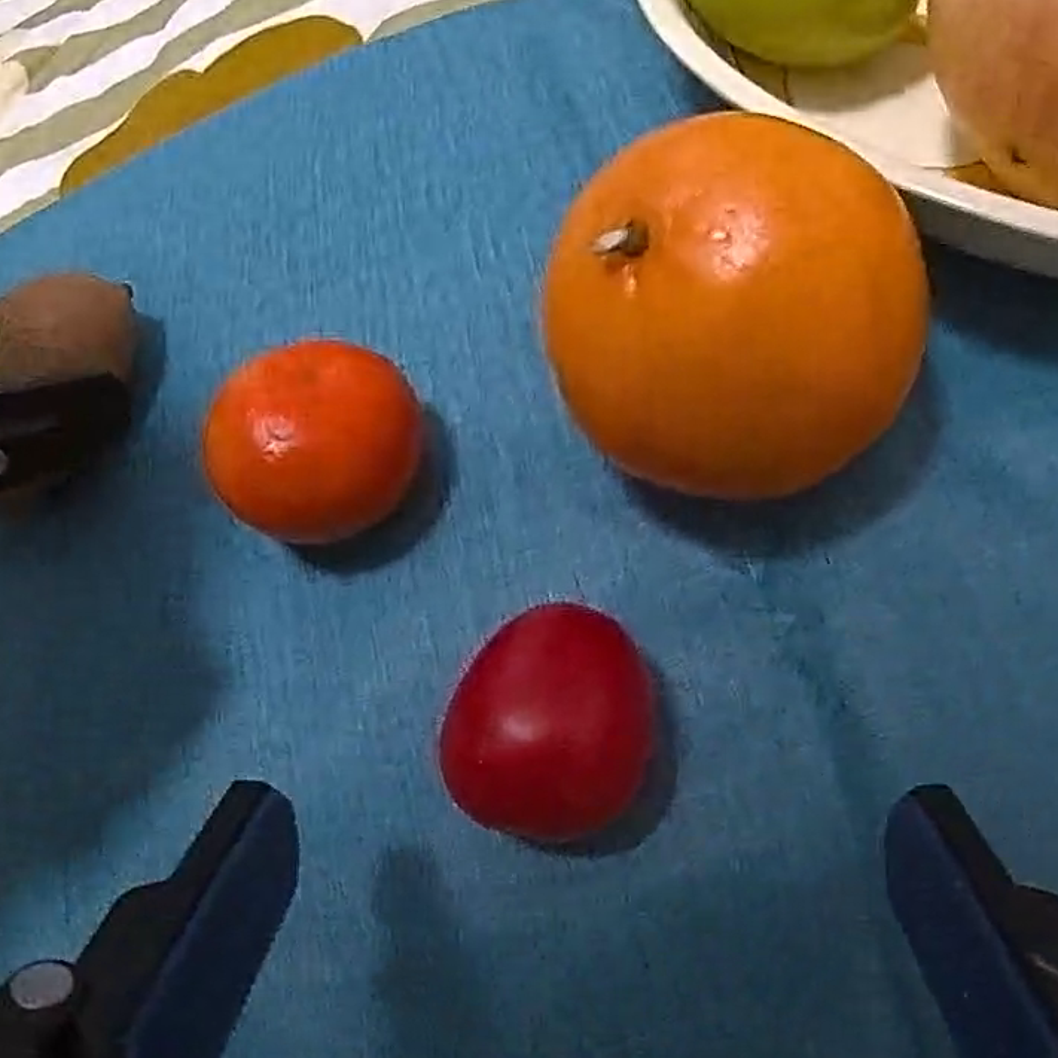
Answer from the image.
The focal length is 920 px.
**Question:** How wide do my fingers need to spread to hold the red fruit at (548, 722)? (in cm) Answer in a sentence.
**Answer:** My estimate is 3.1 cm.

**Question:** Along the viewing direction, how far away is the red fruit at (548, 722)? (in cm) Tell me briefly.
**Answer:** Roughly 12.6 cm.

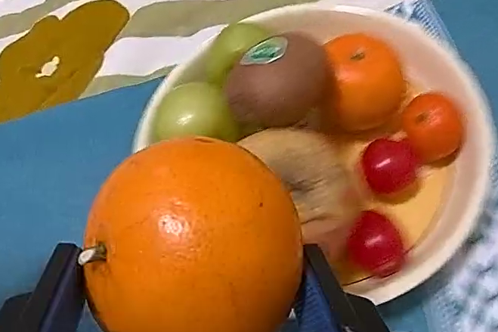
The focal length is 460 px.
**Question:** How wide do my fingers need to spread to hold the kiwi at (279, 80)? (in cm) Answer in a sentence.
**Answer:** My estimate is 5.3 cm.

**Question:** Along the viewing direction, how far away is the cream bowl at (472, 91)? (in cm) Tell me briefly.
**Answer:** Roughly 22.0 cm.

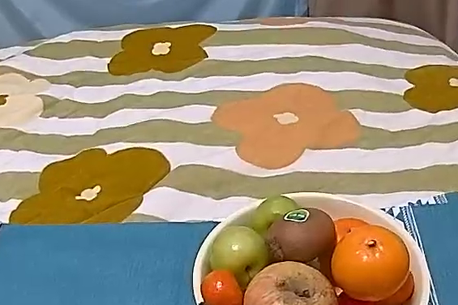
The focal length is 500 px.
**Question:** Along the viewing direction, how far away is the flowered quilt at (159, 118)? (in cm) Tell me briefly.
**Answer:** Roughly 101.2 cm.

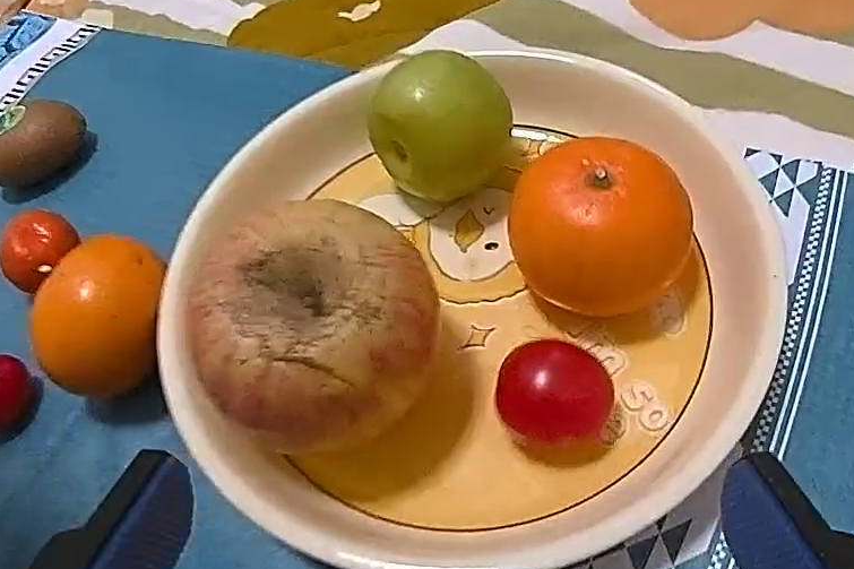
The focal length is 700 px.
**Question:** Along the viewing direction, how far away is the smooth cream bowl at (745, 224)? (in cm) Tell me briefly.
**Answer:** Roughly 20.6 cm.

